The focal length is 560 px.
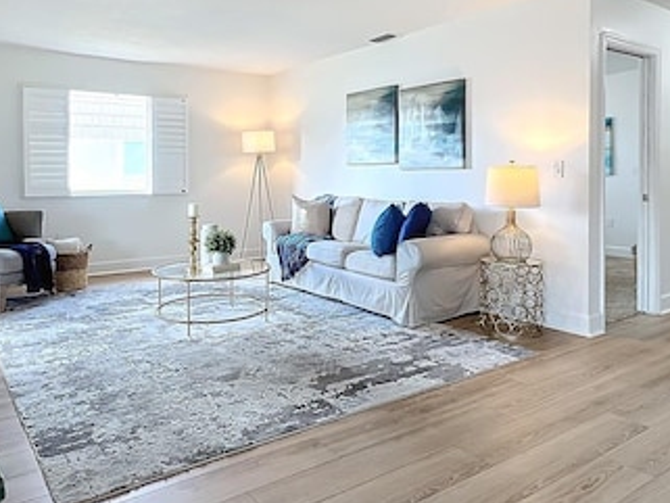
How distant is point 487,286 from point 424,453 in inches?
85.2

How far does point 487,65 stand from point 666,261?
2057 millimetres

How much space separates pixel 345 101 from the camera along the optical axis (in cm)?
594

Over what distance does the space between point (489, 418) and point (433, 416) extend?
25 centimetres

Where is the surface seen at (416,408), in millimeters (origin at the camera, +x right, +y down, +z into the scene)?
(372, 708, 2773)

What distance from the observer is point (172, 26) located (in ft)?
15.0

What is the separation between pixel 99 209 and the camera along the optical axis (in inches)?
238

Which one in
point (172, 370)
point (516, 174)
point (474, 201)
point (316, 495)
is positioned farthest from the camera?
point (474, 201)

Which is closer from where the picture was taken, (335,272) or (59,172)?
(335,272)

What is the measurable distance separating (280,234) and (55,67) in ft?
9.82

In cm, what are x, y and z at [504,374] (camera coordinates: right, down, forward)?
(91, 64, 322)

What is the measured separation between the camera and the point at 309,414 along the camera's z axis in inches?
105

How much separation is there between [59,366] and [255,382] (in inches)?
46.3

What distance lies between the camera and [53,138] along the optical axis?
18.5ft

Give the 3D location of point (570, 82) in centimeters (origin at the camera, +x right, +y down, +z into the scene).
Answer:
(162, -119, 383)

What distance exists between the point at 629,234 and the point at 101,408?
7107mm

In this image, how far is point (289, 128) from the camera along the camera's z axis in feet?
22.6

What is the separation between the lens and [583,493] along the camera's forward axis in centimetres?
209

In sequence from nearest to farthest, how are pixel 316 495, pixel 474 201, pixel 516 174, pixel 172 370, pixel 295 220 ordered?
pixel 316 495 < pixel 172 370 < pixel 516 174 < pixel 474 201 < pixel 295 220

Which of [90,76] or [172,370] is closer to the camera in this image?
[172,370]

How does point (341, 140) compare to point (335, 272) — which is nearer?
point (335, 272)

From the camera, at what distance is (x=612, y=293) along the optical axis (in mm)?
5381

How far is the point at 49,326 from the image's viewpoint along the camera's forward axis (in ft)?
13.2
